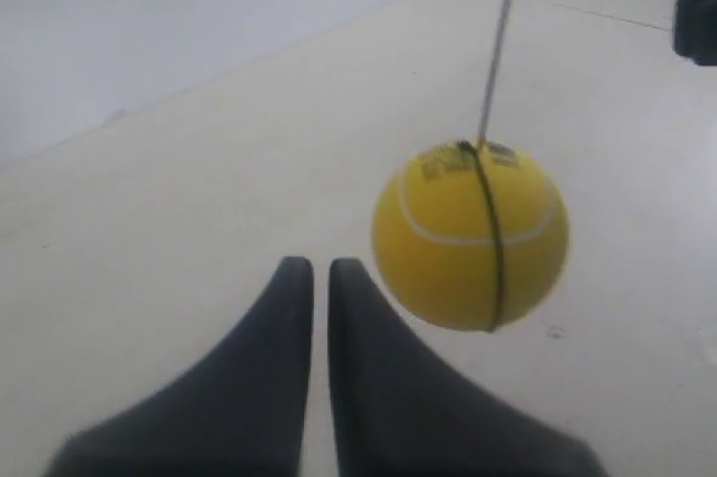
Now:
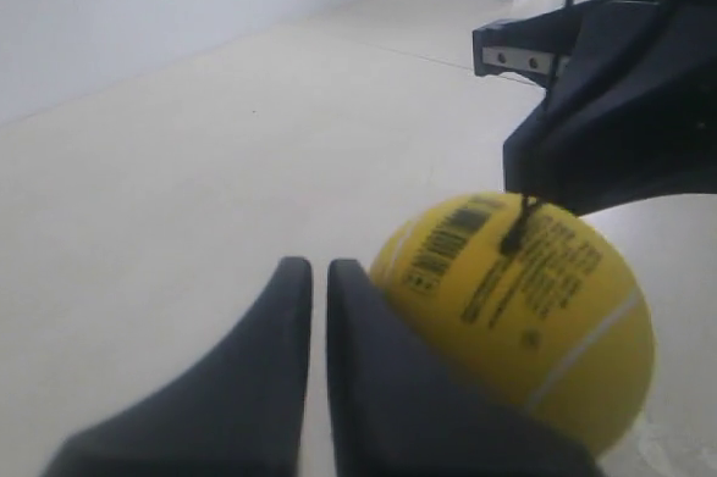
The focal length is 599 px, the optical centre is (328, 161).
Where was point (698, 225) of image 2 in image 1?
out of view
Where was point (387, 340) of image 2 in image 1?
on the gripper
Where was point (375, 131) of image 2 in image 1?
[544, 93]
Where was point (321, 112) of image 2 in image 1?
[488, 74]
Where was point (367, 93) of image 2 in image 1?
[536, 53]
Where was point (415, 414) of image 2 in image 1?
on the gripper
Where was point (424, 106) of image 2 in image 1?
[599, 67]
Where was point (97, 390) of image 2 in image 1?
hidden
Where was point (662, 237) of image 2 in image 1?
out of view
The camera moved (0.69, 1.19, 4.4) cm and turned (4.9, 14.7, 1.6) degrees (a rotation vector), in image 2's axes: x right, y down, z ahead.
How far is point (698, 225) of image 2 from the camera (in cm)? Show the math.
Same point in image 1: out of view, so can't triangulate
Depth ~ 48.0 cm
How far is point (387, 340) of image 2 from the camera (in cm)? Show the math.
Same point in image 1: it moves with the camera, so can't triangulate
Depth ~ 8.4 cm
